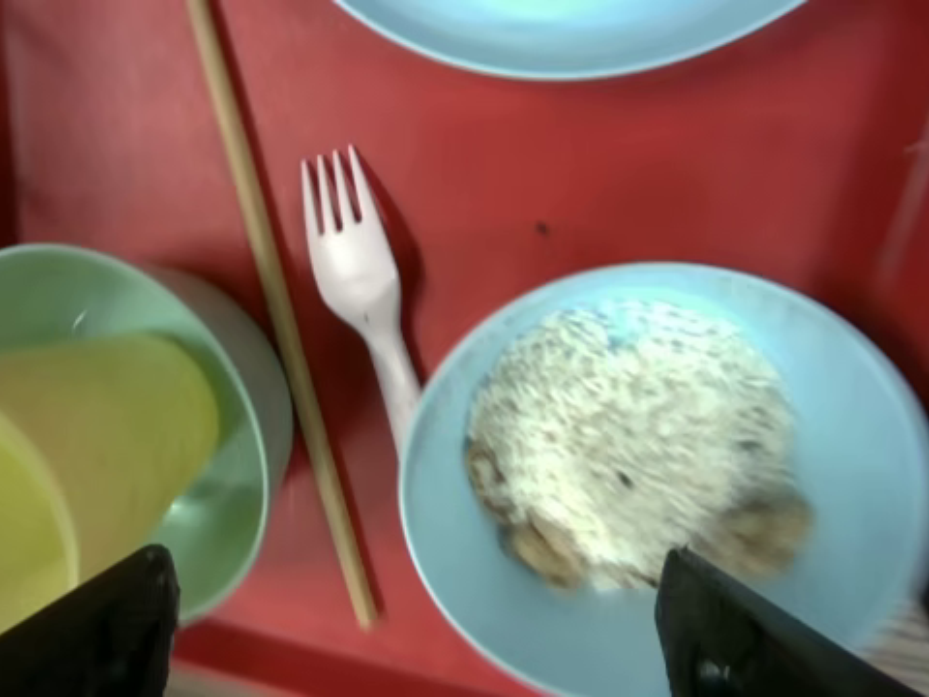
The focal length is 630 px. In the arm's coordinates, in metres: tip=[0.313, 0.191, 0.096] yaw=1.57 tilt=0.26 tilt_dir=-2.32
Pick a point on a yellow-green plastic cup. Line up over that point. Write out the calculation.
Yellow-green plastic cup: pixel (41, 432)
Spot straight below the gripper: (481, 377)
Error right in the picture ≈ -0.091 m
Error up in the picture ≈ 0.004 m
Picture right, in the arm's axes = (cos(yaw), sin(yaw)) = (cos(1.57), sin(1.57)) = (0.001, 1.000)
Picture up, in the arm's axes = (-sin(yaw), cos(yaw)) = (-1.000, 0.001)
Move = error right × picture right + error up × picture up = -0.091 × (0.001, 1.000) + 0.004 × (-1.000, 0.001) = (-0.004, -0.091) m
Goal = tip + move = (0.313, 0.191) + (-0.004, -0.091) = (0.309, 0.100) m
Distance to move = √((-0.004)² + (-0.091)²) = 0.091 m
Lined up before the move (within 0.02 m)? 0.091 ≥ 0.02, so no
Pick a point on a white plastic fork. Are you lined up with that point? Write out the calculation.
White plastic fork: pixel (351, 252)
Spot straight below the gripper: (481, 377)
Error right in the picture ≈ -0.040 m
Error up in the picture ≈ 0.038 m
Picture right, in the arm's axes = (cos(yaw), sin(yaw)) = (cos(1.57), sin(1.57)) = (0.001, 1.000)
Picture up, in the arm's axes = (-sin(yaw), cos(yaw)) = (-1.000, 0.001)
Move = error right × picture right + error up × picture up = -0.040 × (0.001, 1.000) + 0.038 × (-1.000, 0.001) = (-0.038, -0.040) m
Goal = tip + move = (0.313, 0.191) + (-0.038, -0.040) = (0.275, 0.151) m
Distance to move = √((-0.038)² + (-0.040)²) = 0.055 m
Lined up (within 0.02 m)? 0.055 ≥ 0.02, so no
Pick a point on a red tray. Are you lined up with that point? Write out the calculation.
Red tray: pixel (811, 157)
Spot straight below the gripper: (481, 377)
Error right in the picture ≈ 0.086 m
Error up in the picture ≈ 0.065 m
Picture right, in the arm's axes = (cos(yaw), sin(yaw)) = (cos(1.57), sin(1.57)) = (0.001, 1.000)
Picture up, in the arm's axes = (-sin(yaw), cos(yaw)) = (-1.000, 0.001)
Move = error right × picture right + error up × picture up = 0.086 × (0.001, 1.000) + 0.065 × (-1.000, 0.001) = (-0.065, 0.086) m
Goal = tip + move = (0.313, 0.191) + (-0.065, 0.086) = (0.248, 0.277) m
Distance to move = √((-0.065)² + 0.086²) = 0.108 m
Lined up (within 0.02 m)? 0.108 ≥ 0.02, so no
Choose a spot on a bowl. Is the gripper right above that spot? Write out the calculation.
Bowl: pixel (569, 639)
Spot straight below the gripper: (481, 377)
Error right in the picture ≈ 0.031 m
Error up in the picture ≈ -0.077 m
Picture right, in the arm's axes = (cos(yaw), sin(yaw)) = (cos(1.57), sin(1.57)) = (0.001, 1.000)
Picture up, in the arm's axes = (-sin(yaw), cos(yaw)) = (-1.000, 0.001)
Move = error right × picture right + error up × picture up = 0.031 × (0.001, 1.000) + (-0.077) × (-1.000, 0.001) = (0.077, 0.031) m
Goal = tip + move = (0.313, 0.191) + (0.077, 0.031) = (0.390, 0.222) m
Distance to move = √(0.077² + 0.031²) = 0.083 m
Lined up (within 0.02 m)? 0.083 ≥ 0.02, so no
